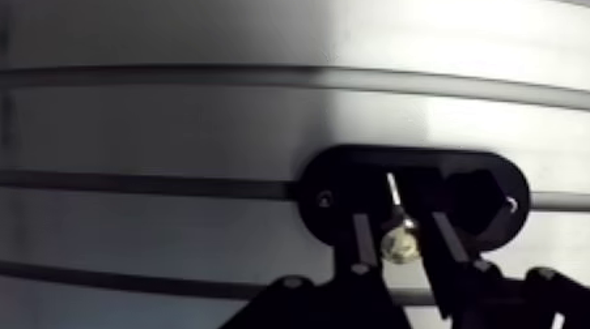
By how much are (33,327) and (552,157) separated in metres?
0.281

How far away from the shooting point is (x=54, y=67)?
0.211 meters

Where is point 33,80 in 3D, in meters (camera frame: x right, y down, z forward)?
(-0.126, -0.042, 0.217)

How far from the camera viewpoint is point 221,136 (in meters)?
0.216

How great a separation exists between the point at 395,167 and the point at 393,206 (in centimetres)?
2.6

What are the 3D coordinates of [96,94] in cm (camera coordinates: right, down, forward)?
(-9.0, -3.2, 21.4)

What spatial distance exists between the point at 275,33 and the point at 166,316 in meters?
0.144

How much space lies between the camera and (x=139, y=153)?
0.218m

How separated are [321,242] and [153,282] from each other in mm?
85

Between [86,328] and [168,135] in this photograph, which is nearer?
[168,135]

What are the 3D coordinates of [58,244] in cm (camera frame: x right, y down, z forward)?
(-11.8, 3.9, 22.8)

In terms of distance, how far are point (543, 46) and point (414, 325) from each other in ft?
0.480

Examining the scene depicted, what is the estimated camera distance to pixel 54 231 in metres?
0.227

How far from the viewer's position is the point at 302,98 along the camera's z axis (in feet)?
0.693

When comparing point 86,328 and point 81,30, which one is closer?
point 81,30

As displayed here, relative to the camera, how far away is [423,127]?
212 millimetres

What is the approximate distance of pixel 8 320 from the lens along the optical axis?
0.784 ft

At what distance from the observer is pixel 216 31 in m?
0.207

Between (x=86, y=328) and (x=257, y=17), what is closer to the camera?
(x=257, y=17)

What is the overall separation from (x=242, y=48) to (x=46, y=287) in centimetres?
15.8

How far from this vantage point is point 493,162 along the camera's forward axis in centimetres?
20.5
